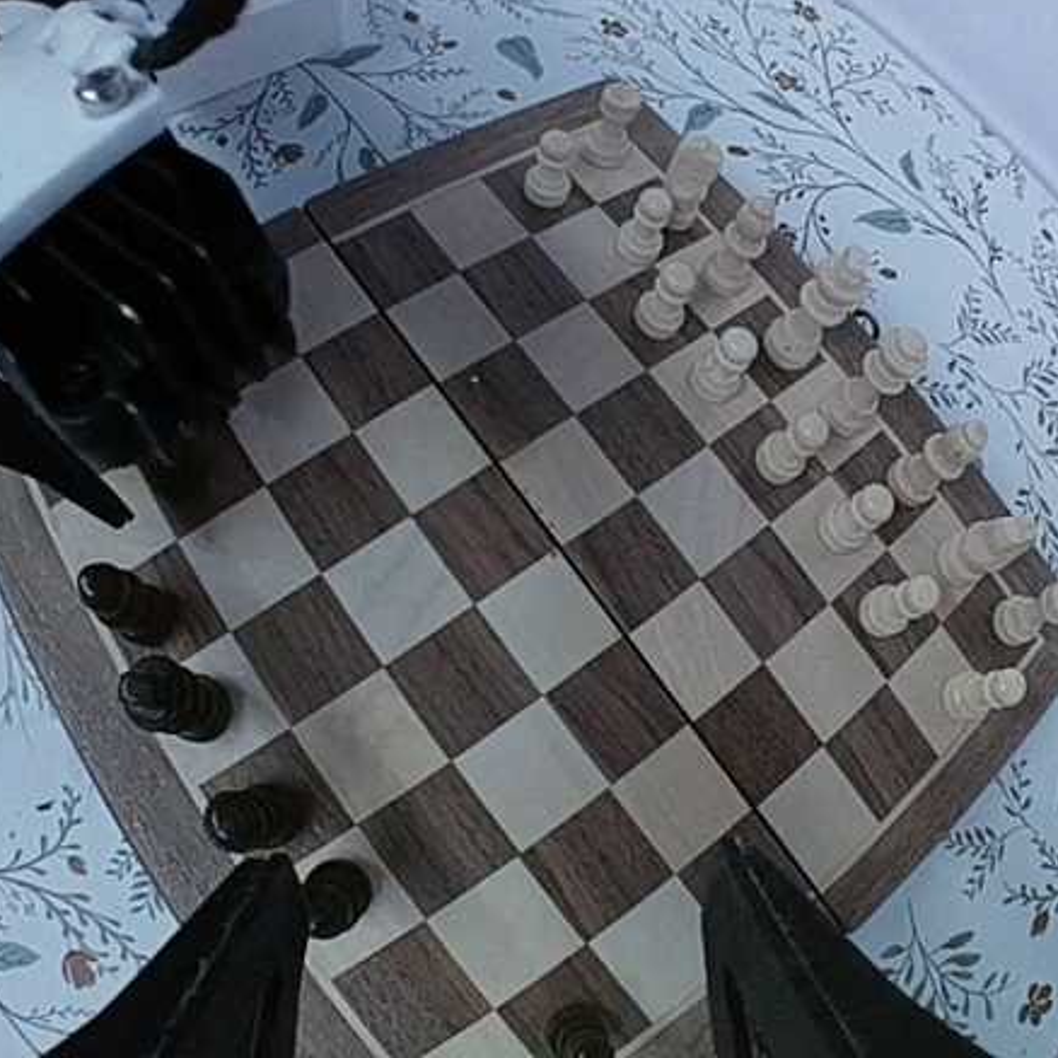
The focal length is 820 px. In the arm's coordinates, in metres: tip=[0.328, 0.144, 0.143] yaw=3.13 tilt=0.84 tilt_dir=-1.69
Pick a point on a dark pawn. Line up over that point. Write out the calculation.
Dark pawn: pixel (172, 701)
Spot straight below the gripper: (451, 845)
Gap right in the picture ≈ -0.061 m
Gap up in the picture ≈ 0.030 m
Picture right, in the arm's axes = (cos(yaw), sin(yaw)) = (cos(3.13), sin(3.13)) = (-1.000, 0.012)
Picture up, in the arm's axes = (-sin(yaw), cos(yaw)) = (-0.012, -1.000)
Move = gap right * picture right + gap up * picture up = -0.061 * (-1.000, 0.012) + 0.030 * (-0.012, -1.000) = (0.061, -0.031) m
New position = tip + move = (0.328, 0.144) + (0.061, -0.031) = (0.389, 0.113) m
Length of the move = sqrt(0.061^2 + (-0.031)^2) = 0.068 m
Lined up already (within 0.02 m)? 0.068 >= 0.02, so no
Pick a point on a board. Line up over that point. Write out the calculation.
Board: pixel (510, 609)
Spot straight below the gripper: (451, 845)
Gap right in the picture ≈ 0.016 m
Gap up in the picture ≈ 0.062 m
Picture right, in the arm's axes = (cos(yaw), sin(yaw)) = (cos(3.13), sin(3.13)) = (-1.000, 0.012)
Picture up, in the arm's axes = (-sin(yaw), cos(yaw)) = (-0.012, -1.000)
Move = gap right * picture right + gap up * picture up = 0.016 * (-1.000, 0.012) + 0.062 * (-0.012, -1.000) = (-0.017, -0.062) m
New position = tip + move = (0.328, 0.144) + (-0.017, -0.062) = (0.311, 0.082) m
Length of the move = sqrt((-0.017)^2 + (-0.062)^2) = 0.064 m
Lined up already (within 0.02 m)? 0.064 >= 0.02, so no
